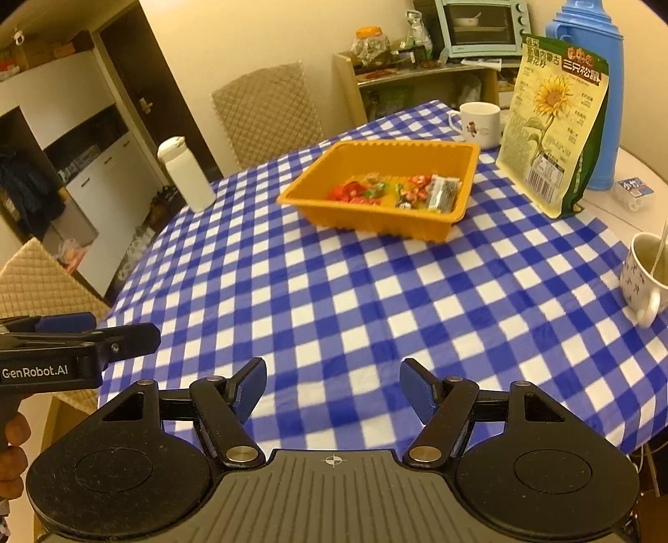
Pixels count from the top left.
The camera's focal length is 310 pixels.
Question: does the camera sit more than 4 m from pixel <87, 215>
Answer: no

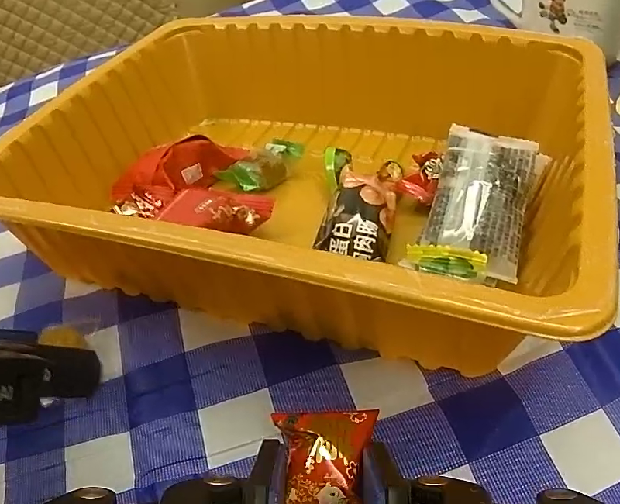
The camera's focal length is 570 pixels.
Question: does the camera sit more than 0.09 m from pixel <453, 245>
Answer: yes

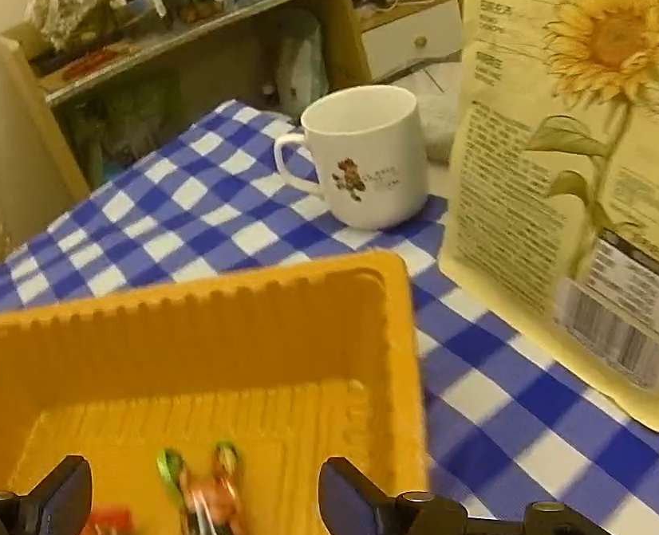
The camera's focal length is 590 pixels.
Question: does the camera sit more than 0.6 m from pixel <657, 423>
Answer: no

